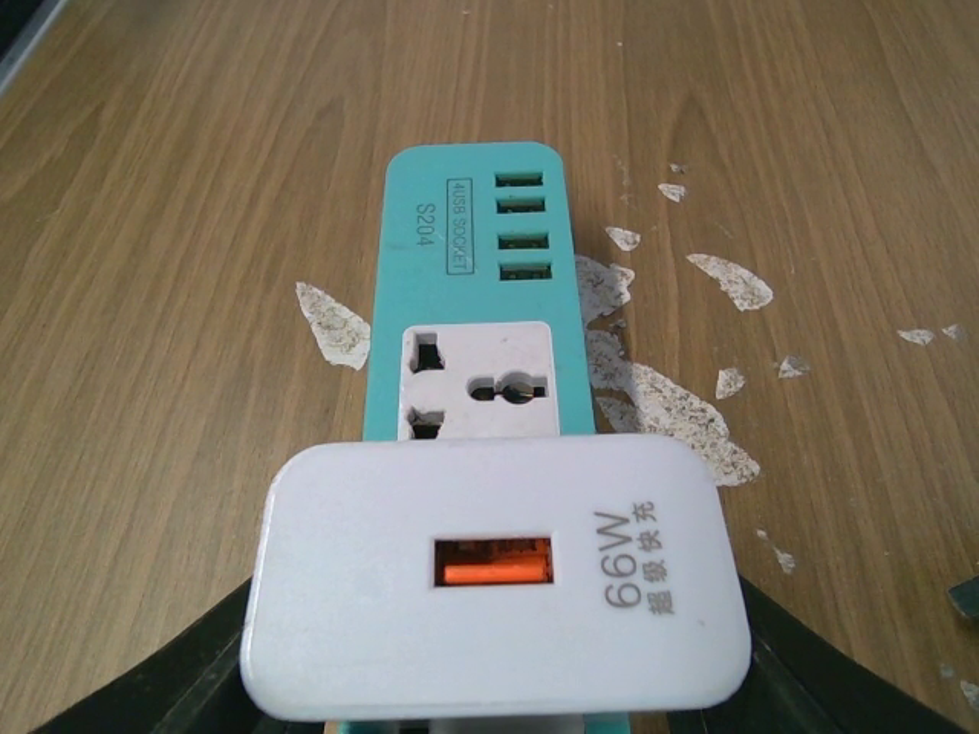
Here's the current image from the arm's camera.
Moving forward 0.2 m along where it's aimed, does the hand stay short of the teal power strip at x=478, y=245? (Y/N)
N.
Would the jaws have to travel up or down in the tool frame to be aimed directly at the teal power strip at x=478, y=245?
Up.
